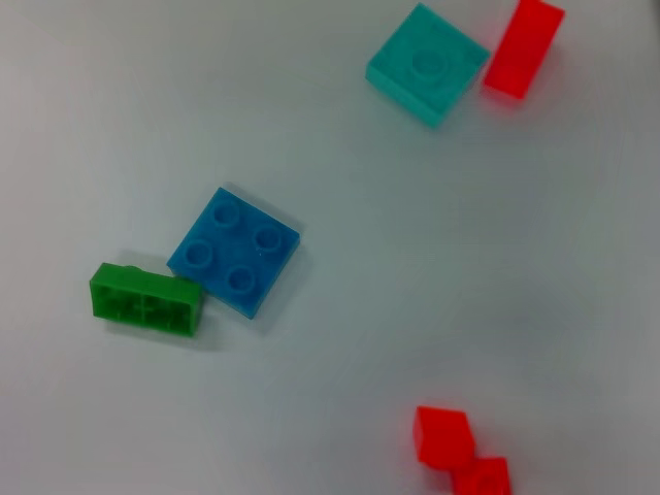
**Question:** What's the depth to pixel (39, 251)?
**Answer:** 8.0 inches

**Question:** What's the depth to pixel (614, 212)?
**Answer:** 8.6 inches

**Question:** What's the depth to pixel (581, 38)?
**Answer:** 9.3 inches

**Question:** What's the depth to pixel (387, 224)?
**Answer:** 8.4 inches

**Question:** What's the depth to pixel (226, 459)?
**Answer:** 7.5 inches

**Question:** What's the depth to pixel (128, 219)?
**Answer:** 8.2 inches

